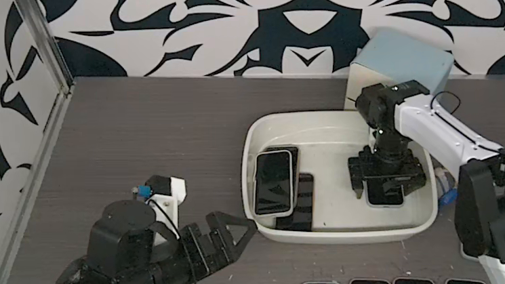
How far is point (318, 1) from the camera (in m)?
1.101
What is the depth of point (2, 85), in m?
1.019
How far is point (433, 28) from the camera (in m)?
1.163
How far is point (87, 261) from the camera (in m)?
0.538
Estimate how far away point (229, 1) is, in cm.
110.5
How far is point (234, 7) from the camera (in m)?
1.119
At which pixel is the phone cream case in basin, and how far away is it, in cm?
(274, 169), 106.1 cm
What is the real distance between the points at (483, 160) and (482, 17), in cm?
59.6
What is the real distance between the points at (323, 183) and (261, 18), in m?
0.394
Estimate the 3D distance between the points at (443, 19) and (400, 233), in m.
0.530
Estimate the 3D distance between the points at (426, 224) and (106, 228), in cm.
57.1
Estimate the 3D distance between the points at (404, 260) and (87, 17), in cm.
84.1
